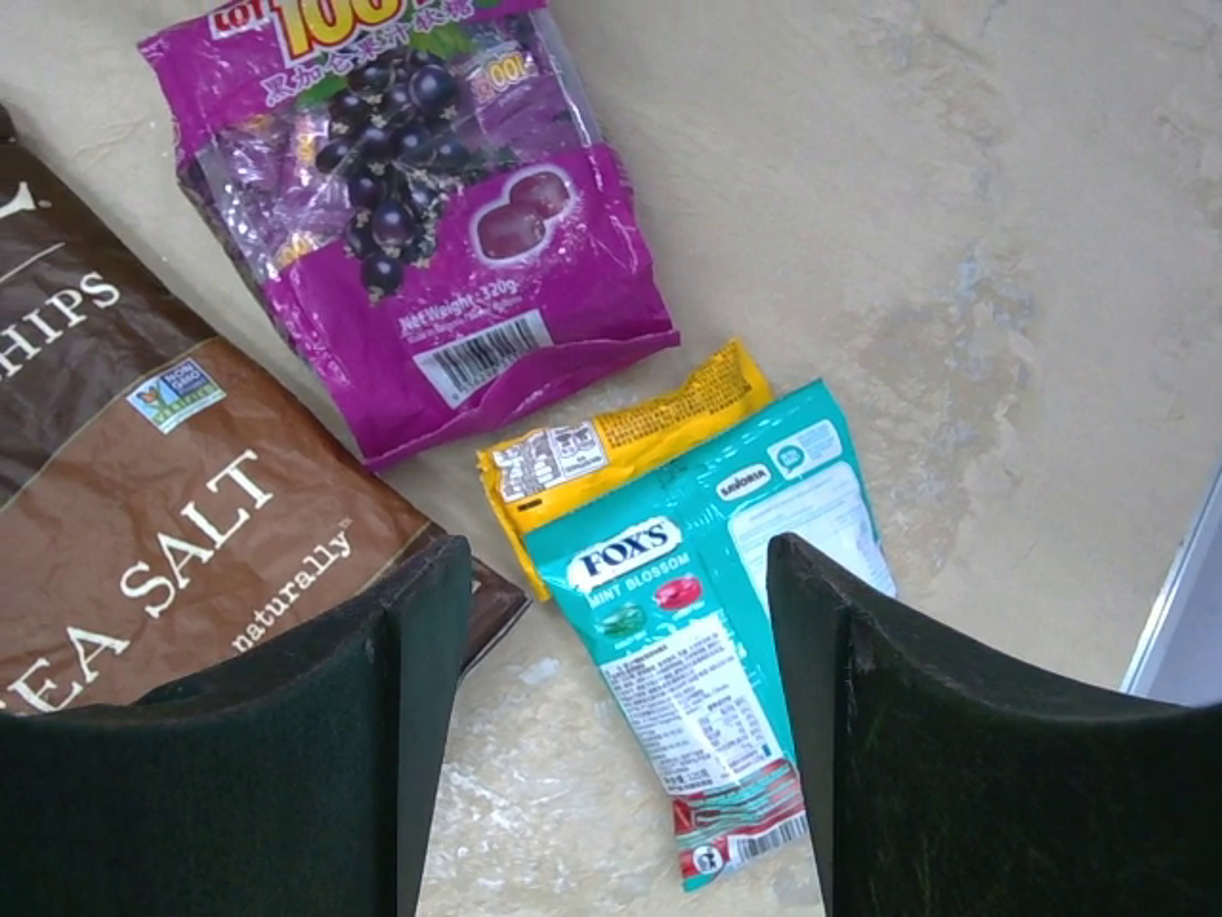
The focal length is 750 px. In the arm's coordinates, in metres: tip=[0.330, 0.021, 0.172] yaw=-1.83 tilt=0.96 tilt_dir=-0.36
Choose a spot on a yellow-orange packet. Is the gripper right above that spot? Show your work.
Yellow-orange packet: pixel (541, 476)
Where the gripper would land: (568, 531)
Gap right in the picture ≈ -0.010 m
Gap up in the picture ≈ 0.020 m
Picture right, in the arm's axes = (cos(yaw), sin(yaw)) = (cos(-1.83), sin(-1.83)) = (-0.256, -0.967)
Picture up, in the arm's axes = (-sin(yaw), cos(yaw)) = (0.967, -0.256)
Move = gap right × picture right + gap up × picture up = -0.010 × (-0.256, -0.967) + 0.020 × (0.967, -0.256) = (0.022, 0.005) m
New position = tip + move = (0.330, 0.021) + (0.022, 0.005) = (0.352, 0.026) m
Distance to move = √(0.022² + 0.005²) = 0.023 m
Lined up (within 0.02 m)? 0.023 ≥ 0.02, so no
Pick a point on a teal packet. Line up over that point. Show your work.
Teal packet: pixel (655, 568)
Where the gripper would land: (568, 531)
Gap right in the picture ≈ 0.033 m
Gap up in the picture ≈ -0.014 m
Picture right, in the arm's axes = (cos(yaw), sin(yaw)) = (cos(-1.83), sin(-1.83)) = (-0.256, -0.967)
Picture up, in the arm's axes = (-sin(yaw), cos(yaw)) = (0.967, -0.256)
Move = gap right × picture right + gap up × picture up = 0.033 × (-0.256, -0.967) + (-0.014) × (0.967, -0.256) = (-0.022, -0.028) m
New position = tip + move = (0.330, 0.021) + (-0.022, -0.028) = (0.308, -0.007) m
Distance to move = √((-0.022)² + (-0.028)²) = 0.036 m
Lined up already (within 0.02 m)? 0.036 ≥ 0.02, so no
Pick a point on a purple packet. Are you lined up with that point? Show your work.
Purple packet: pixel (434, 234)
Where the gripper would land: (568, 531)
Gap right in the picture ≈ -0.048 m
Gap up in the picture ≈ 0.099 m
Picture right, in the arm's axes = (cos(yaw), sin(yaw)) = (cos(-1.83), sin(-1.83)) = (-0.256, -0.967)
Picture up, in the arm's axes = (-sin(yaw), cos(yaw)) = (0.967, -0.256)
Move = gap right × picture right + gap up × picture up = -0.048 × (-0.256, -0.967) + 0.099 × (0.967, -0.256) = (0.108, 0.021) m
New position = tip + move = (0.330, 0.021) + (0.108, 0.021) = (0.438, 0.042) m
Distance to move = √(0.108² + 0.021²) = 0.110 m
Lined up (within 0.02 m)? 0.110 ≥ 0.02, so no
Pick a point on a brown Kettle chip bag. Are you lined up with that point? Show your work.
Brown Kettle chip bag: pixel (188, 516)
Where the gripper would land: (568, 531)
Gap right in the picture ≈ -0.125 m
Gap up in the picture ≈ 0.005 m
Picture right, in the arm's axes = (cos(yaw), sin(yaw)) = (cos(-1.83), sin(-1.83)) = (-0.256, -0.967)
Picture up, in the arm's axes = (-sin(yaw), cos(yaw)) = (0.967, -0.256)
Move = gap right × picture right + gap up × picture up = -0.125 × (-0.256, -0.967) + 0.005 × (0.967, -0.256) = (0.037, 0.120) m
New position = tip + move = (0.330, 0.021) + (0.037, 0.120) = (0.367, 0.141) m
Distance to move = √(0.037² + 0.120²) = 0.126 m
Lined up (within 0.02 m)? 0.126 ≥ 0.02, so no
